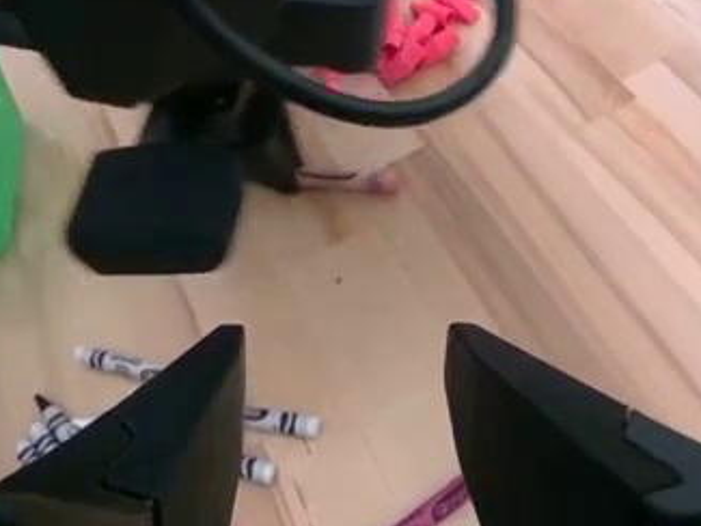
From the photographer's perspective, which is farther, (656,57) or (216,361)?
(656,57)

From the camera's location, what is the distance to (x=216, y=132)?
24.5 centimetres

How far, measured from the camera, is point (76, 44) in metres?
0.137

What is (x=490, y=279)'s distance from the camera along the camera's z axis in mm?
307

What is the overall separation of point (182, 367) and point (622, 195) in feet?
0.900

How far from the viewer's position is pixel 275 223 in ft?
1.091

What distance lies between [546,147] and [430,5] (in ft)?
0.337

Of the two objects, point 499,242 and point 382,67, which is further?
point 382,67

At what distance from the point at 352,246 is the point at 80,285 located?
0.133m

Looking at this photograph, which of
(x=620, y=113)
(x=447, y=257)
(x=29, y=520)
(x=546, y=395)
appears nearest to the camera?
(x=29, y=520)

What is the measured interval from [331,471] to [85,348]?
0.415 ft

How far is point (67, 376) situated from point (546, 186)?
0.768 ft

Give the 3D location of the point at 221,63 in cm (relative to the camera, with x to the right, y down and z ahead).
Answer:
(-3.0, -4.6, 15.8)

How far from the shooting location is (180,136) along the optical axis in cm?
23.9

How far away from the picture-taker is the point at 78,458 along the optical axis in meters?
0.062

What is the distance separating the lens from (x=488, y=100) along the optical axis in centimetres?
34.9

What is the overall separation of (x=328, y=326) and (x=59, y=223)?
0.155 meters

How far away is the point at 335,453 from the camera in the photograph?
282 mm

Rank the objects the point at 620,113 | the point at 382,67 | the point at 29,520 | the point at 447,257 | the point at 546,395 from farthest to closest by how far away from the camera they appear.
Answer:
the point at 382,67 → the point at 620,113 → the point at 447,257 → the point at 546,395 → the point at 29,520

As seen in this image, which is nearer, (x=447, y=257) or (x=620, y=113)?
(x=447, y=257)

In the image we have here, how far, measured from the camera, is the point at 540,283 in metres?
0.304

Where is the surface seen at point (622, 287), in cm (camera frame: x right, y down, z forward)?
(11.1, 1.0, 29.9)

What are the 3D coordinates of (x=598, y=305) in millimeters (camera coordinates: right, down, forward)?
(101, 17, 297)
